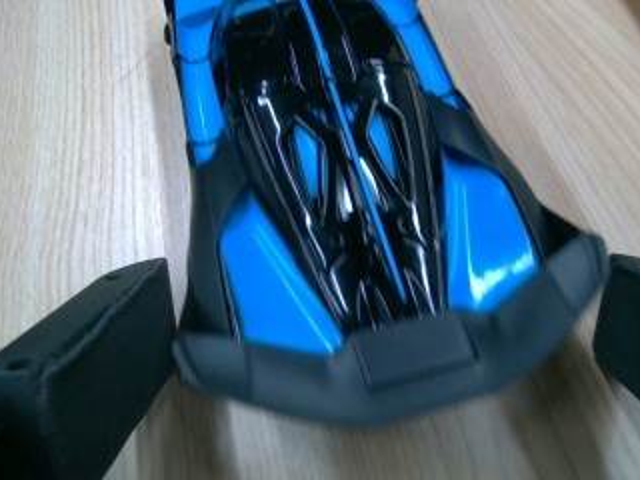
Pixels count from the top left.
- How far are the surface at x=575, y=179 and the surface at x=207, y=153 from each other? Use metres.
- roughly 0.09 metres
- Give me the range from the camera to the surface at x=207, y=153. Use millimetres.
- roughly 89 millimetres
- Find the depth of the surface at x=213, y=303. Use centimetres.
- roughly 7 centimetres
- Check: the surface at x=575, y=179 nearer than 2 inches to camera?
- nope
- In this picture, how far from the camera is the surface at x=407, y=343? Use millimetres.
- roughly 65 millimetres
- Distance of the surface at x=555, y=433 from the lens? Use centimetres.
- roughly 9 centimetres
